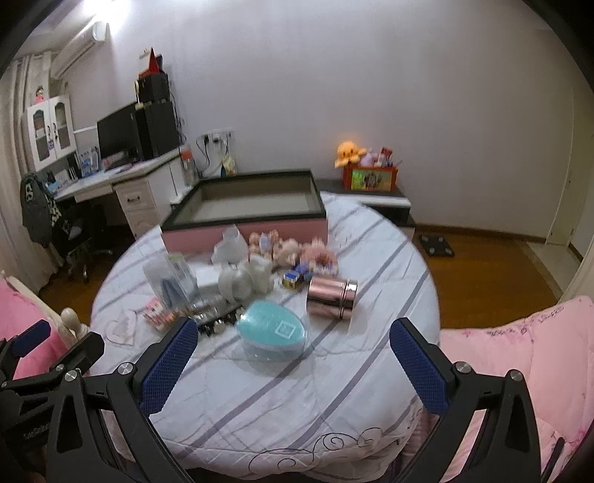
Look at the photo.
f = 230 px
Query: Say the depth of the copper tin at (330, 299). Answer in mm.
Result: ~238 millimeters
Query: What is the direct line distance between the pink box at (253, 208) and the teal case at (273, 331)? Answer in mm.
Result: ~333 millimeters
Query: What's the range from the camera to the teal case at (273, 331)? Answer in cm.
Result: ~21.1 centimeters
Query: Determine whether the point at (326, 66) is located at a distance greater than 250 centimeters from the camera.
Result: no
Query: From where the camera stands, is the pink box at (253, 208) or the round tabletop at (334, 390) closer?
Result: the round tabletop
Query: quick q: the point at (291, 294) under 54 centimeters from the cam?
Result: yes
